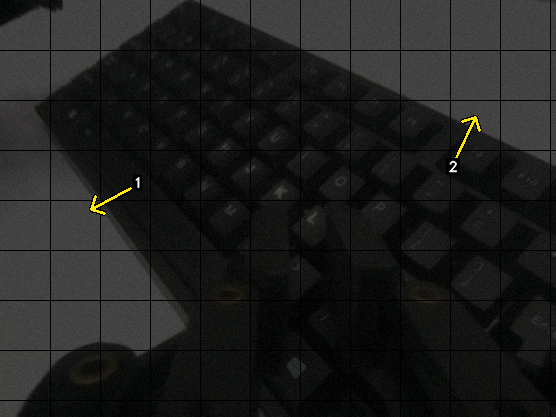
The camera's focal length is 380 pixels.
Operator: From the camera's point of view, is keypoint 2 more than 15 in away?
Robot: No.
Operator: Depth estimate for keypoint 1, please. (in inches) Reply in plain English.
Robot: The estimated depth of keypoint 1 from the camera is 7.6 in.
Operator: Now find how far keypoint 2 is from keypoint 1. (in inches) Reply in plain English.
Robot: distance from keypoint 1 to keypoint 2 is roughly 7.7 in
